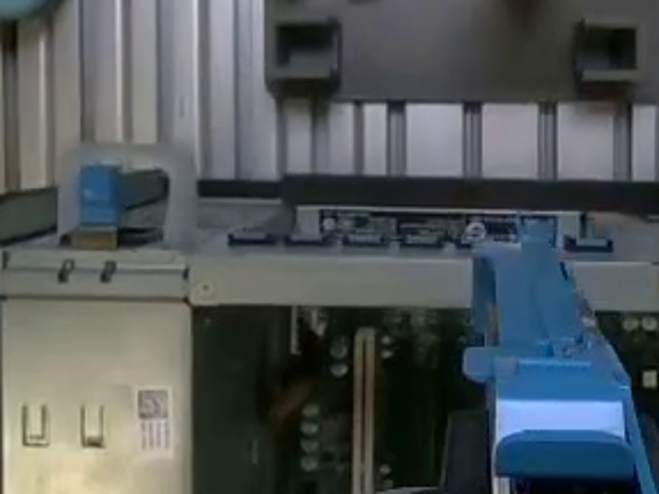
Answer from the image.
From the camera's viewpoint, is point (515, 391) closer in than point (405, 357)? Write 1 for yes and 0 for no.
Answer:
1
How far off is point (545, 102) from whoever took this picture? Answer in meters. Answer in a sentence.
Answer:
Point (545, 102) sits 0.447 metres from the camera.
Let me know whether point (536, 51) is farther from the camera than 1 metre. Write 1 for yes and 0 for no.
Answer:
0
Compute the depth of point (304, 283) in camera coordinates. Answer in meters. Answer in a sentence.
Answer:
Point (304, 283) sits 0.310 metres from the camera.
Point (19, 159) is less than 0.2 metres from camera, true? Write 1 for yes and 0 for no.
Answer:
0
